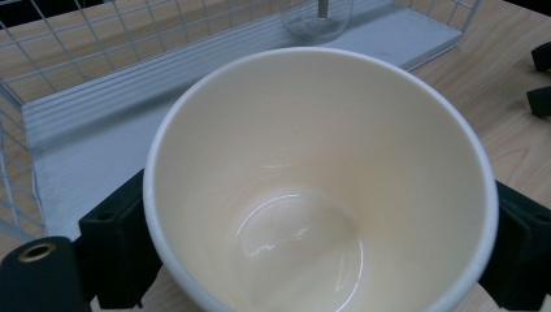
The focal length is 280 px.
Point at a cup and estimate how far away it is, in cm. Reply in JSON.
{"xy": [312, 181], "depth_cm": 13.8}
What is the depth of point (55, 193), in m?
0.181
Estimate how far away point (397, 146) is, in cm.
9.6
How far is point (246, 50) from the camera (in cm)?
27.5
